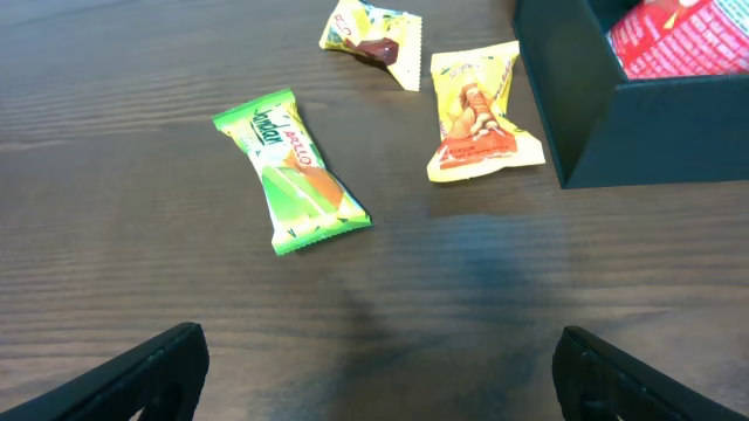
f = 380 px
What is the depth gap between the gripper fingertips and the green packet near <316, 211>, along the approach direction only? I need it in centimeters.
12.0 cm
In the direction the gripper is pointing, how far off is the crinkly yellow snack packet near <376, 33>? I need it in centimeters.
24.9 cm
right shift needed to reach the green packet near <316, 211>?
nope
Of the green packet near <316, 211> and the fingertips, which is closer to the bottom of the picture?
the fingertips
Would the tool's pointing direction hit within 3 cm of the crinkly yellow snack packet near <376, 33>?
nope
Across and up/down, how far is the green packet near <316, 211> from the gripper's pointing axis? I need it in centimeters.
3.3 cm to the left and 2.1 cm down
